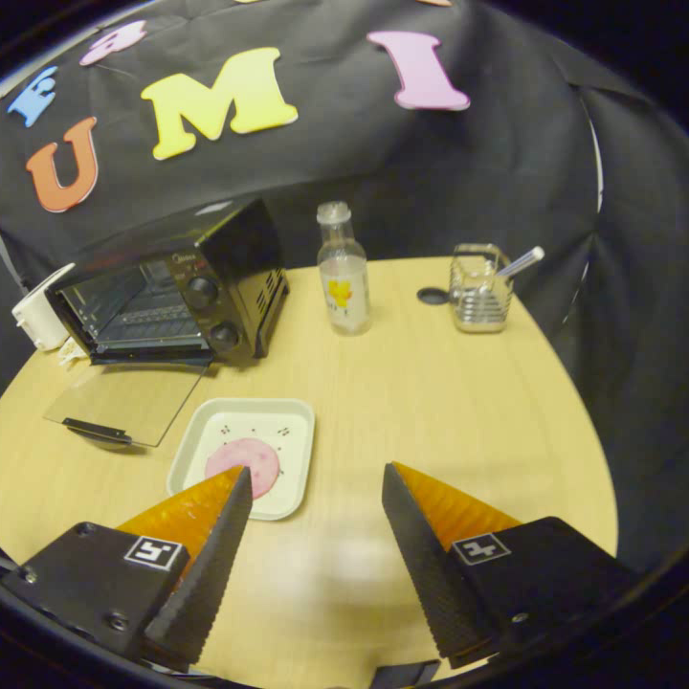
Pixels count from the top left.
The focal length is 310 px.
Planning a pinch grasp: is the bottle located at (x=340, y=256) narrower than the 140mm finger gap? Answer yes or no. yes
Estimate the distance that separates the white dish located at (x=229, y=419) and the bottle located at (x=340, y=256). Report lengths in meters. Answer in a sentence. The actual distance between the white dish located at (x=229, y=419) and the bottle located at (x=340, y=256) is close to 0.254m.
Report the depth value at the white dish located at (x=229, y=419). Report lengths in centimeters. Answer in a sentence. The camera is separated from the white dish located at (x=229, y=419) by 34.4cm.
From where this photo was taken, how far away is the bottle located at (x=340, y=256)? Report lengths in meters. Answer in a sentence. The range from the camera to the bottle located at (x=340, y=256) is 0.345m.
